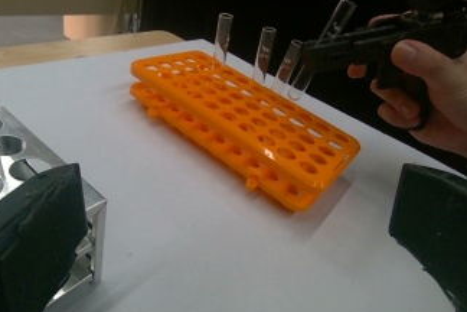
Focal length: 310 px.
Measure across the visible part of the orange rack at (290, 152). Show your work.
True size: about 23.9 cm
Opposite edges: (131, 66), (333, 181)
Apparent size = sqrt((333 - 131)^2 + (181 - 66)^2) = 232 px
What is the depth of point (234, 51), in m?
1.293
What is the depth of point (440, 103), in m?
0.280
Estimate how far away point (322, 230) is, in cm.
28.8
